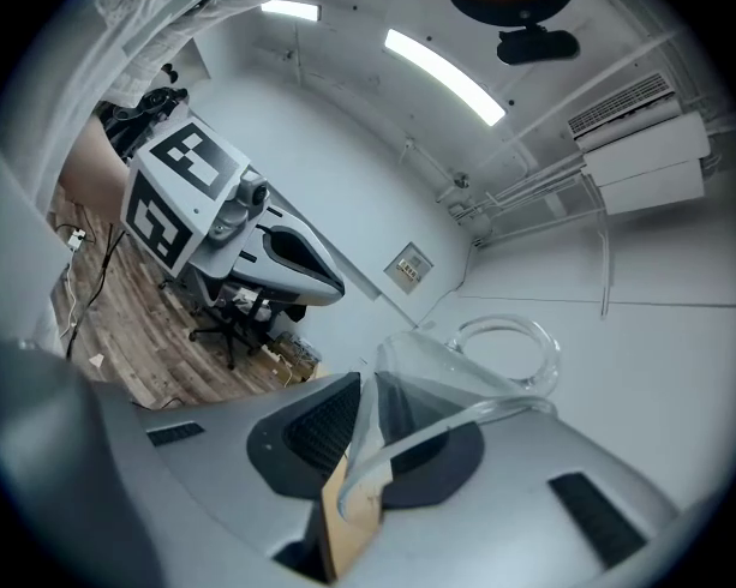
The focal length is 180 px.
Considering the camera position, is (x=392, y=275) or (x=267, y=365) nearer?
(x=267, y=365)

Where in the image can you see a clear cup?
[442, 373]

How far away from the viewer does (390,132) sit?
1835 mm

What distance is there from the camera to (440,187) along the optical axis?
2.106 metres

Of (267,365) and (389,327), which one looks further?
(389,327)

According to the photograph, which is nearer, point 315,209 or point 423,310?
point 315,209

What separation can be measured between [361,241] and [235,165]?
200.3cm

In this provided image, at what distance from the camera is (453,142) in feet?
4.891

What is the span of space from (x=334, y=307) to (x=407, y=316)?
0.899 m

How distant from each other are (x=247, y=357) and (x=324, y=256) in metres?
1.867

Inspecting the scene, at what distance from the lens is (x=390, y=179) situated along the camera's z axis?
207.1cm

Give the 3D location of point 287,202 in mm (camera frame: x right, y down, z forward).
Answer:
(-928, -1059, 1848)

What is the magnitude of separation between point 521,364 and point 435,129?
7.644 feet

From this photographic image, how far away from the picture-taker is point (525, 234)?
1.643 meters

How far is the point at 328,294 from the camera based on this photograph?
16.7 cm

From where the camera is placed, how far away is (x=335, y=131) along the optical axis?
1.872 m

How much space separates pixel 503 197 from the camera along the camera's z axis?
154.4 cm

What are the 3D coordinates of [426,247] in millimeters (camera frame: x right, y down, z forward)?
(755, -590, 2219)
